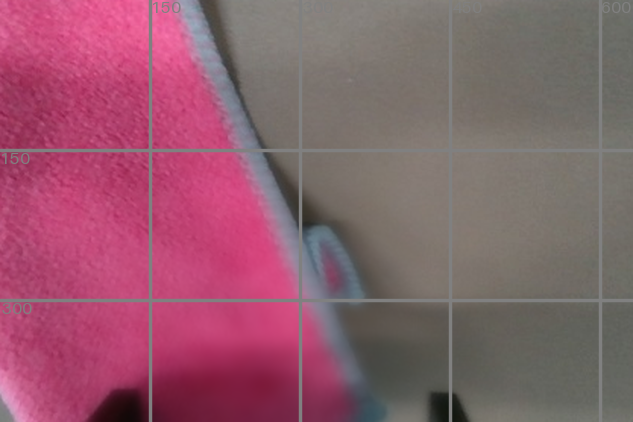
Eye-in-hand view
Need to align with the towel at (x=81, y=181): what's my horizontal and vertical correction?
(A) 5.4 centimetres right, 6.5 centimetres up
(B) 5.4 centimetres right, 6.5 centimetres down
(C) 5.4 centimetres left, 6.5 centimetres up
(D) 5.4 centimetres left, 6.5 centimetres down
C
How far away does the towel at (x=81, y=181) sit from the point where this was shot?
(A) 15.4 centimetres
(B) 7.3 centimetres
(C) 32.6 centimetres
A
